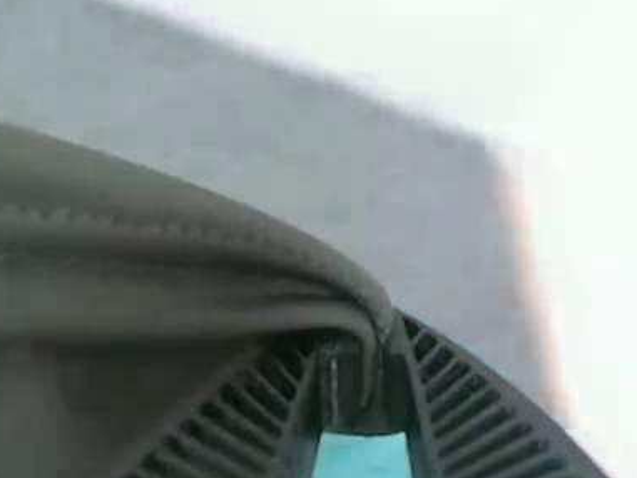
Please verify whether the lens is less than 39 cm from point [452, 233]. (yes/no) no
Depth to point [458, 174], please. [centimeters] 69.1 cm
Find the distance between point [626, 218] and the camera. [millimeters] 574 mm
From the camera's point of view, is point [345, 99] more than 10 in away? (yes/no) yes
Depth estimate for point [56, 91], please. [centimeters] 51.1 cm
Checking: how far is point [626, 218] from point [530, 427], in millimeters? 521 mm
